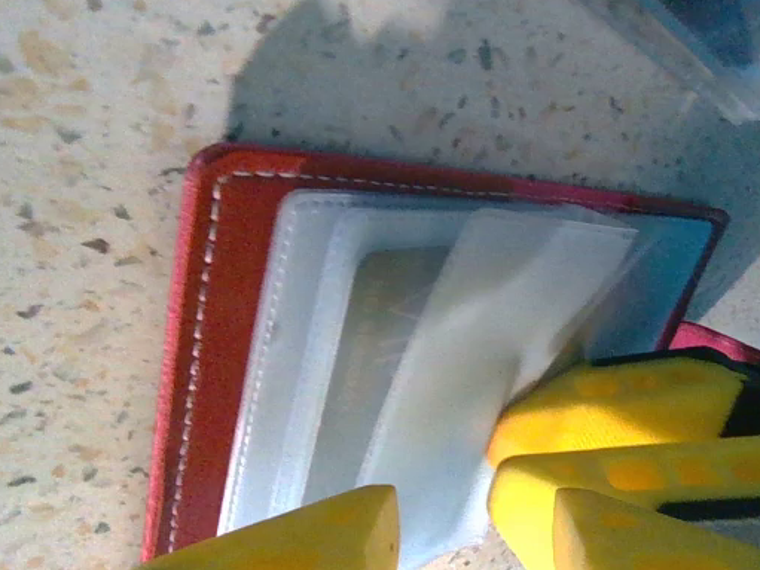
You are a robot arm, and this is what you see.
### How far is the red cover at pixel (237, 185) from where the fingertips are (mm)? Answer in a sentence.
That's about 61 millimetres.

